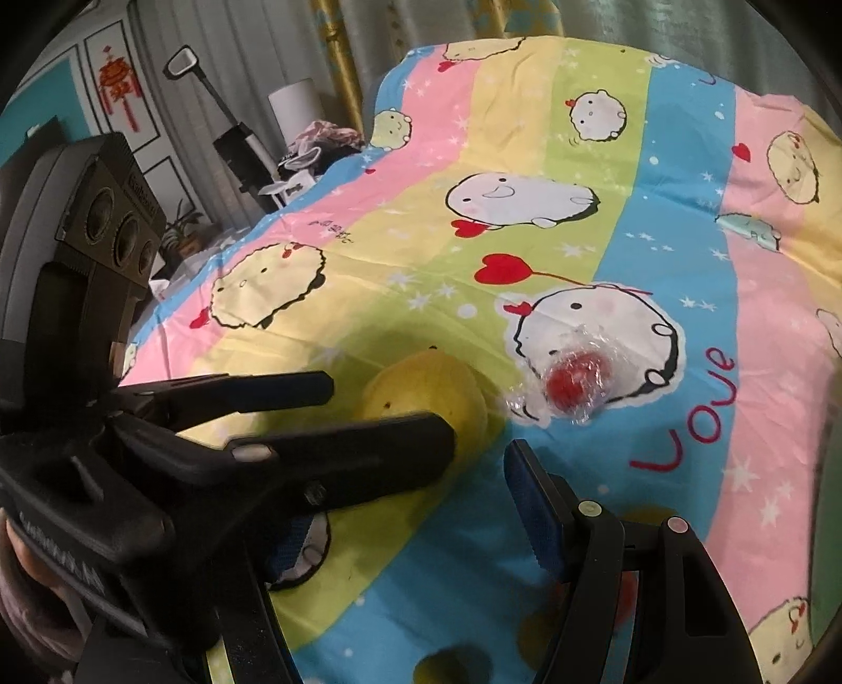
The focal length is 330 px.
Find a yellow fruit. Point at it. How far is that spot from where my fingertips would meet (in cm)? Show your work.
Where the fingertips would meet: pixel (420, 449), depth ≈ 12.9 cm
Yellow fruit: pixel (431, 381), depth ≈ 11.6 cm
Forward = object depth − fingertip depth = 11.6 − 12.9 = -1.3 cm
Right of the fingertips ≈ 0.4 cm
Down from the fingertips ≈ -2.9 cm
Distance = √(forward² + right² + down²) = √((-1.3)² + 0.4² + (-2.9)²) = 3.2 cm
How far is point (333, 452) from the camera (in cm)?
6.3
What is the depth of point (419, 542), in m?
0.122
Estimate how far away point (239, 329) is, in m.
0.254
